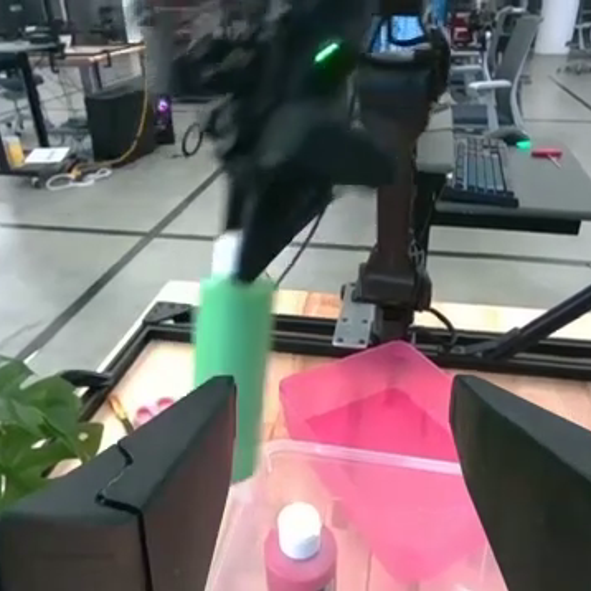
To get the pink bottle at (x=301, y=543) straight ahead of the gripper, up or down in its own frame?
down
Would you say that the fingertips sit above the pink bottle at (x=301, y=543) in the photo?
yes
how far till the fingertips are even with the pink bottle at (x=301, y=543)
0.167 m
